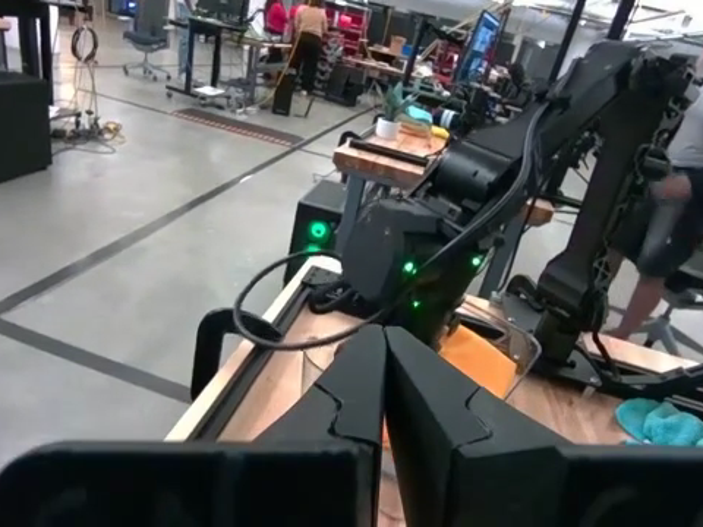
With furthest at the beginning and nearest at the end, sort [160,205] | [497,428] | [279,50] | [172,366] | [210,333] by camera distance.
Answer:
[279,50], [160,205], [172,366], [210,333], [497,428]

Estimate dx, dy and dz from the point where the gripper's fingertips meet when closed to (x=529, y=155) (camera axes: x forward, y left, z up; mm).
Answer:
(286, -139, 109)

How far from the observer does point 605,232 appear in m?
0.561

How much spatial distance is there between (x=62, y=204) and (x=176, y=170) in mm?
1016

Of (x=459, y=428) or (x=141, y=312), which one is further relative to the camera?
(x=141, y=312)

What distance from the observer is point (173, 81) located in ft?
18.584

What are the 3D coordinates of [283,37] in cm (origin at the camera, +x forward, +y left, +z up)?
(532.4, 76.6, 254.0)

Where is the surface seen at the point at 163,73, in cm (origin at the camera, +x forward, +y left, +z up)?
(579.7, 231.3, 232.9)

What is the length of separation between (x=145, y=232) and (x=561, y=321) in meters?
2.478

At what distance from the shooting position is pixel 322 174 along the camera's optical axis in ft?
14.109

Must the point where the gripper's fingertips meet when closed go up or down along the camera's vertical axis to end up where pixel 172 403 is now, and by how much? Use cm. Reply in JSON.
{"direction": "down", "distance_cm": 45.7}

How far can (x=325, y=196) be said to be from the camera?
88.75 inches

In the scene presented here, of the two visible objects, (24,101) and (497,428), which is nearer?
(497,428)

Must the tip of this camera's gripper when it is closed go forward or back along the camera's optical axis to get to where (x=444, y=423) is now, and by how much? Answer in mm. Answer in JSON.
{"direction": "back", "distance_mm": 46}

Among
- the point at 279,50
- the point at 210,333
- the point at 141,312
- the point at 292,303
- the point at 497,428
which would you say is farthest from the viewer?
the point at 279,50

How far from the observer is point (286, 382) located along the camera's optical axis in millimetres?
540

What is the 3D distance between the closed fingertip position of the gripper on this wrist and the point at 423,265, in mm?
276

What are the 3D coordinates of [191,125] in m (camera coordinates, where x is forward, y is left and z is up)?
(4.762, 1.616, 1.392)

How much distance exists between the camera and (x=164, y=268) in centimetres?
234.9

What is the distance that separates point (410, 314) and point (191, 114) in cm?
524.7

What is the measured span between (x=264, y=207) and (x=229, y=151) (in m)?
1.274

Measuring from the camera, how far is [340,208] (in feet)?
6.981

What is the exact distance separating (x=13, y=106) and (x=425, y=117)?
231.3cm

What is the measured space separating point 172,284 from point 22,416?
0.911m

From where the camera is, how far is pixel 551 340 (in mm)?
660

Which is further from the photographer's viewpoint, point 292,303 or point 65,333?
point 65,333

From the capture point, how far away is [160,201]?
3.046 m
